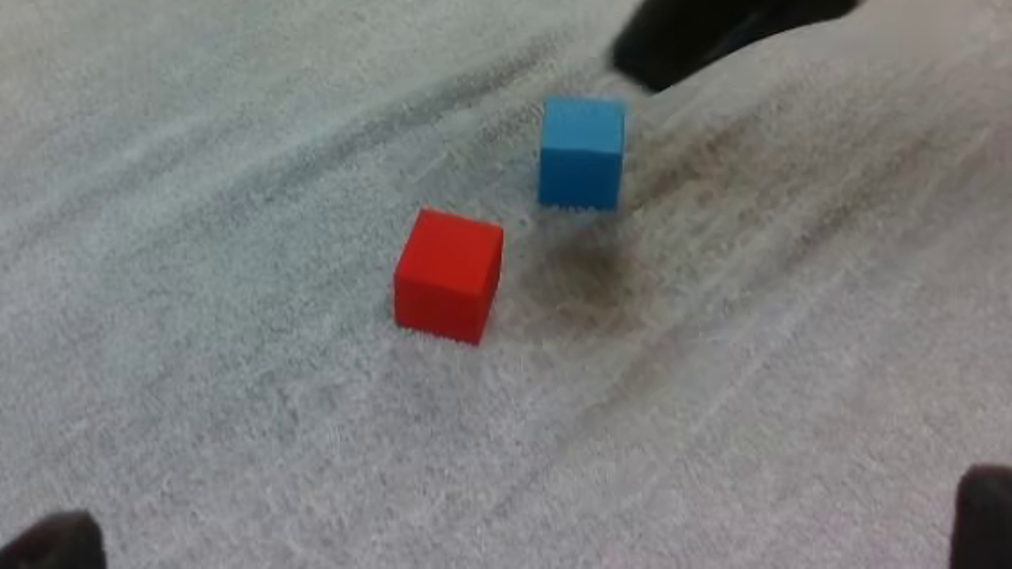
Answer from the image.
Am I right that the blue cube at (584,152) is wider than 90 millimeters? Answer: No.
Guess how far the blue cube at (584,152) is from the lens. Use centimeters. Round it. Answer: ~51 centimeters.
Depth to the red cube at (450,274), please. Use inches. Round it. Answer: ~18 inches.
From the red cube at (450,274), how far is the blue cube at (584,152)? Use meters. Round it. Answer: ~0.10 meters.
